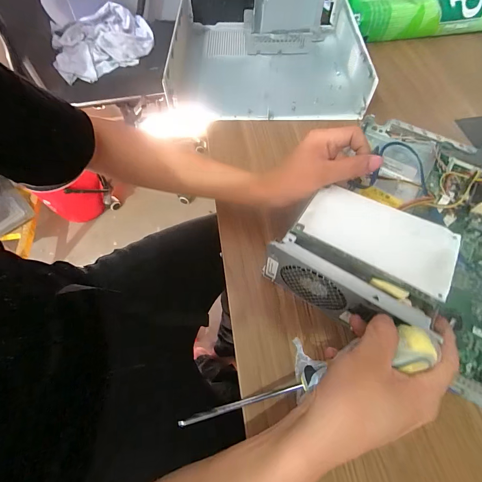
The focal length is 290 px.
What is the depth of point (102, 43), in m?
0.913
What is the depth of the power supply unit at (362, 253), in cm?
30.5
